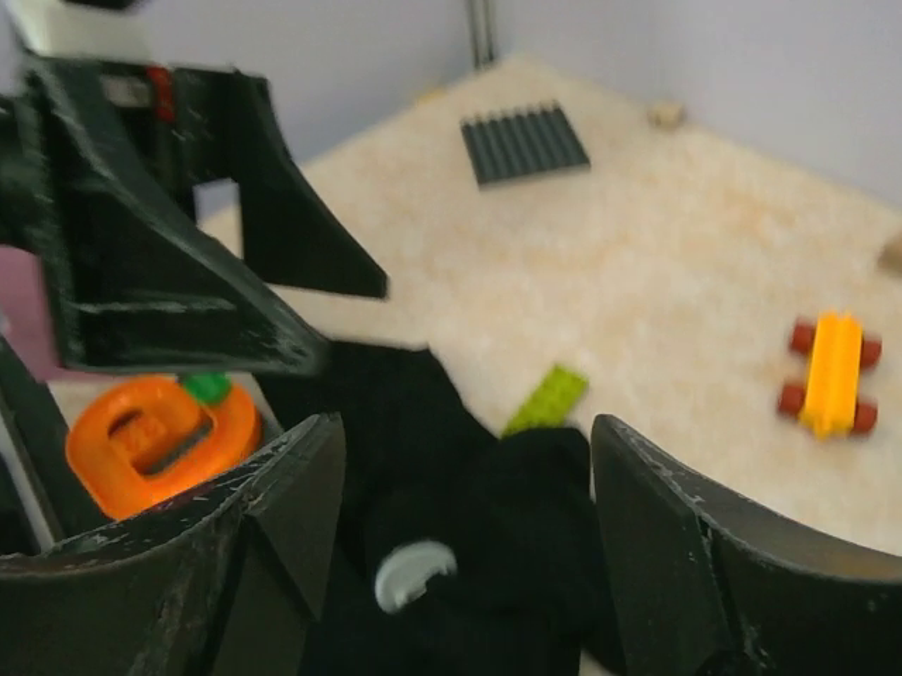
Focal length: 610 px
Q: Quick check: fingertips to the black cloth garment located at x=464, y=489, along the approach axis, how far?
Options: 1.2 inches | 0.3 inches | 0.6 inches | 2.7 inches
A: 2.7 inches
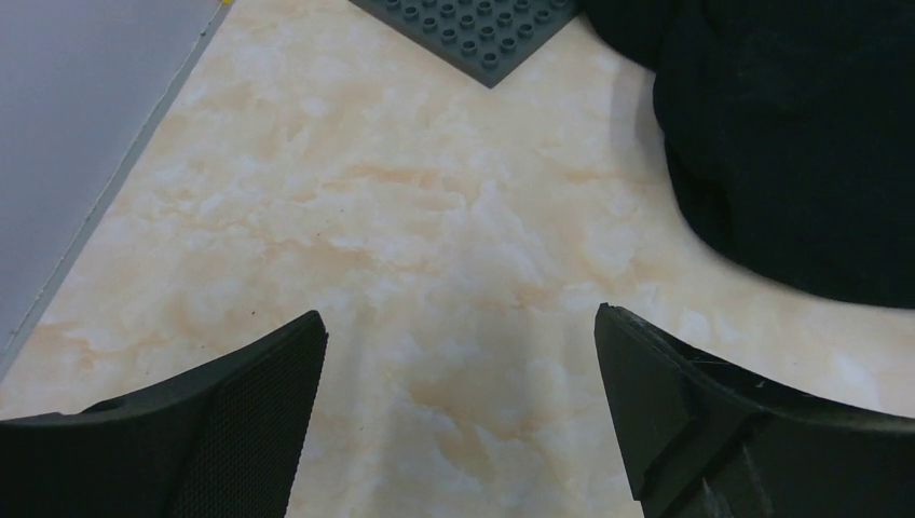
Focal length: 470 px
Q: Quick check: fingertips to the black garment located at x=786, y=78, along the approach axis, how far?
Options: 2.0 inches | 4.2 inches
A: 4.2 inches
